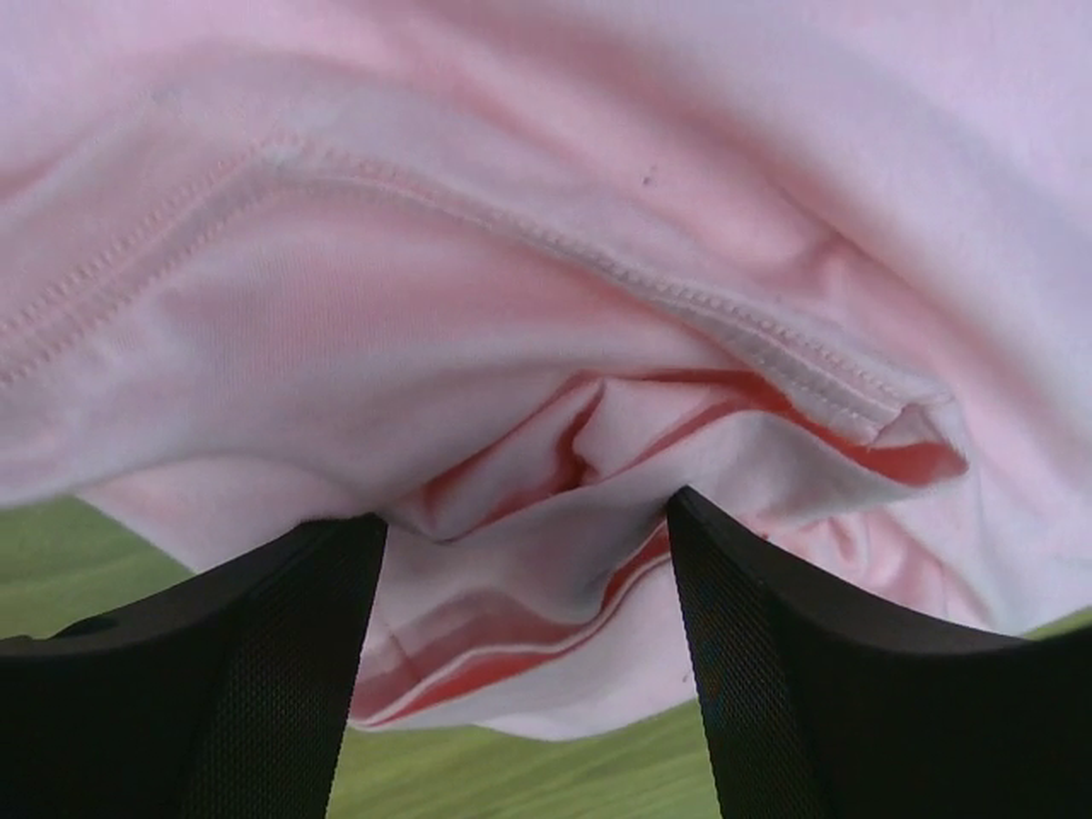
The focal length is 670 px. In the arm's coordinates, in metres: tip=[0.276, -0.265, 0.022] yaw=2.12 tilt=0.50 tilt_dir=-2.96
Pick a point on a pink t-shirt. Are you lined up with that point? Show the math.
Pink t-shirt: at (487, 273)
Where the gripper would land: (521, 501)
Offset right in the image ≈ -0.005 m
Offset up in the image ≈ 0.053 m
Image right, in the arm's axes = (cos(yaw), sin(yaw)) = (cos(2.12), sin(2.12)) = (-0.522, 0.853)
Image up, in the arm's axes = (-sin(yaw), cos(yaw)) = (-0.853, -0.522)
Move = offset right × image right + offset up × image up = -0.005 × (-0.522, 0.853) + 0.053 × (-0.853, -0.522) = (-0.043, -0.032) m
Target = tip + move = (0.276, -0.265) + (-0.043, -0.032) = (0.233, -0.297) m
Distance to move = √((-0.043)² + (-0.032)²) = 0.054 m
Lined up (within 0.02 m)? 0.054 ≥ 0.02, so no
